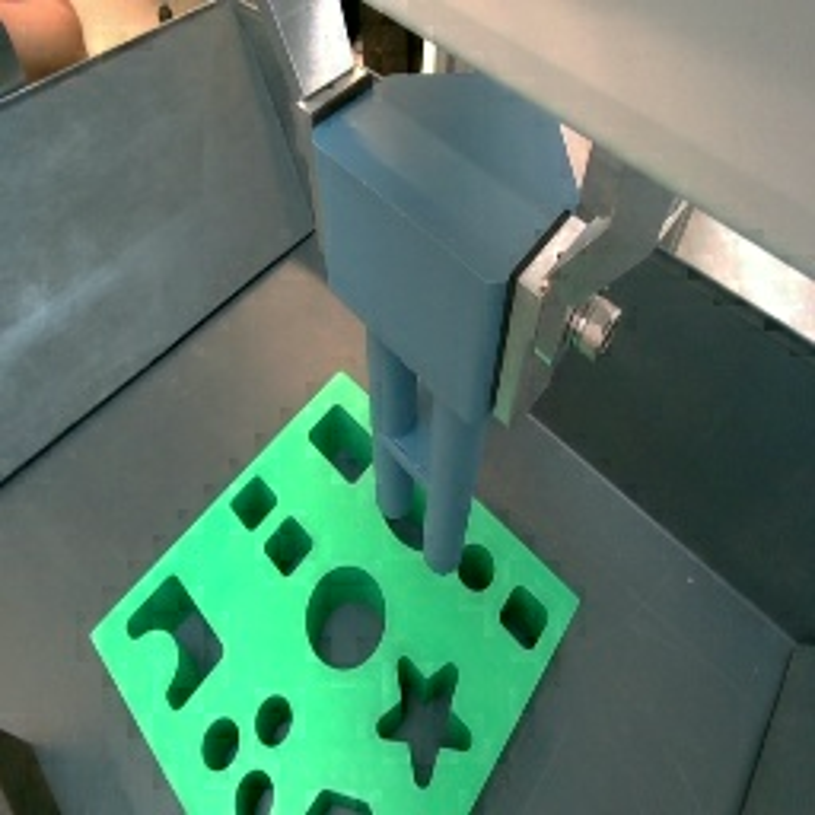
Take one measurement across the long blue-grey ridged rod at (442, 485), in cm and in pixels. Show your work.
True size ~ 1.7 cm
Edge pixels: (427, 484), (471, 487)
Apparent size = sqrt((471 - 427)**2 + (487 - 484)**2) = 44 px
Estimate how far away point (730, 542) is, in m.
0.37
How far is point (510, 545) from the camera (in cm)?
34.6
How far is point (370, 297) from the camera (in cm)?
14.7
